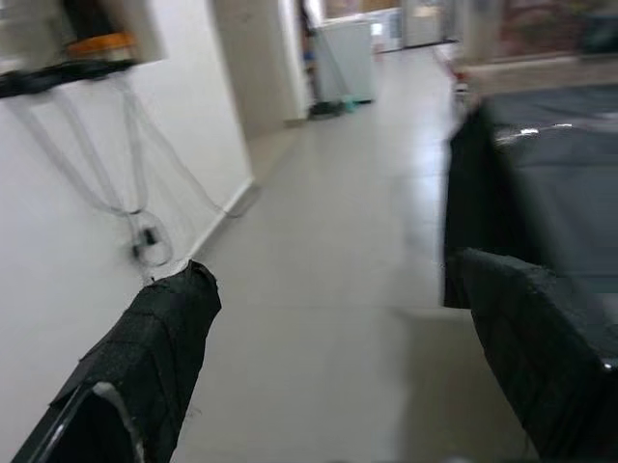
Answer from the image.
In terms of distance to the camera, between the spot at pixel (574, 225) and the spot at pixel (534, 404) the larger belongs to the spot at pixel (574, 225).
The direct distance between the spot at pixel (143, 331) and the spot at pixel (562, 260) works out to 0.32 metres.
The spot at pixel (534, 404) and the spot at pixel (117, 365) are 0.07 metres apart.
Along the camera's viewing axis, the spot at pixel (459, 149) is 0.79 metres out.
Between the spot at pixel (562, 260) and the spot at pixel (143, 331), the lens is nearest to the spot at pixel (143, 331).
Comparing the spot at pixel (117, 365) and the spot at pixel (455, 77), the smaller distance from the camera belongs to the spot at pixel (117, 365).
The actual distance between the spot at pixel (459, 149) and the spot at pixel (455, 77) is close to 0.35 metres.
